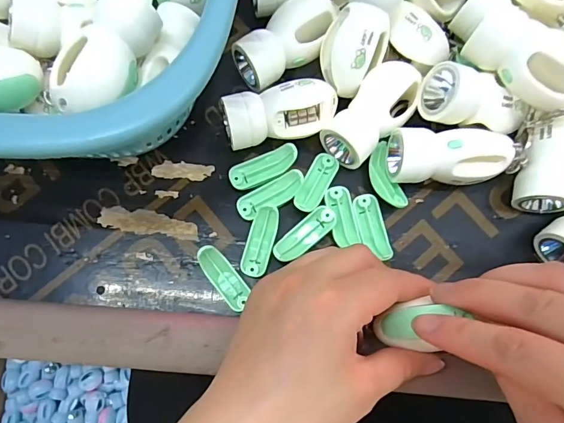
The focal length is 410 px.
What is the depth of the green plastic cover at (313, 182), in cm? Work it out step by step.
Endpoints: (331, 155), (300, 211)
Physical size ~ 3.7 cm
Apparent size = sqrt((331 - 300)**2 + (211 - 155)**2) = 64 px
Depth = focal length * physical size / apparent size = 410 * 3.7 / 64 = 23.7 cm
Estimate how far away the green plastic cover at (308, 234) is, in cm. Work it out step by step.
Endpoints: (277, 259), (333, 210)
Physical size ~ 4.3 cm
Apparent size = sqrt((333 - 277)**2 + (259 - 210)**2) = 74 px
Depth = focal length * physical size / apparent size = 410 * 4.3 / 74 = 23.8 cm
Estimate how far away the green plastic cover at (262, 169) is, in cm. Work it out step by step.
Endpoints: (230, 182), (297, 152)
Physical size ~ 4.4 cm
Apparent size = sqrt((297 - 230)**2 + (182 - 152)**2) = 73 px
Depth = focal length * physical size / apparent size = 410 * 4.4 / 73 = 24.7 cm
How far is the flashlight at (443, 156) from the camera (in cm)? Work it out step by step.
Endpoints: (386, 156), (515, 156)
Physical size ~ 7.2 cm
Apparent size = 515 - 386 = 129 px
Depth = focal length * physical size / apparent size = 410 * 7.2 / 129 = 22.9 cm
